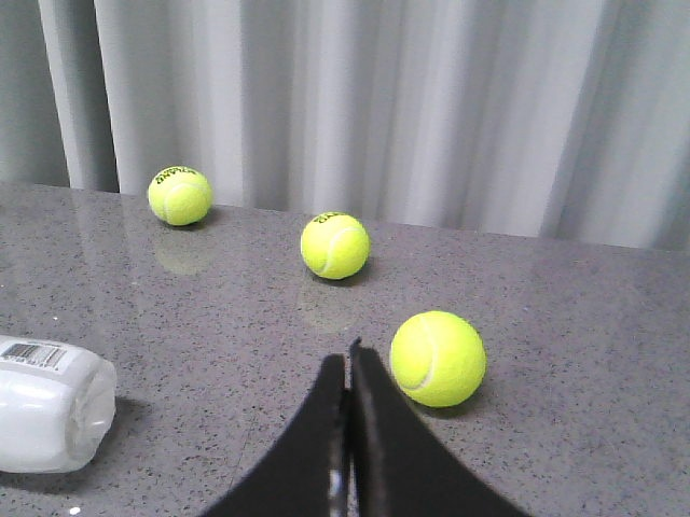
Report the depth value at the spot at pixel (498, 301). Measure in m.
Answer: 0.517 metres
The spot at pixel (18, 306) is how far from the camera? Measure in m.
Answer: 0.459 metres
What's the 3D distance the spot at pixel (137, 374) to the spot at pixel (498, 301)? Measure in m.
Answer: 0.329 metres
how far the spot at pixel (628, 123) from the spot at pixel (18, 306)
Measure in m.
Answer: 0.669 metres
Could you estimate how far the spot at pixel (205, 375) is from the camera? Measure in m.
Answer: 0.397 metres
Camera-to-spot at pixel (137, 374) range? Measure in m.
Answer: 0.394 metres
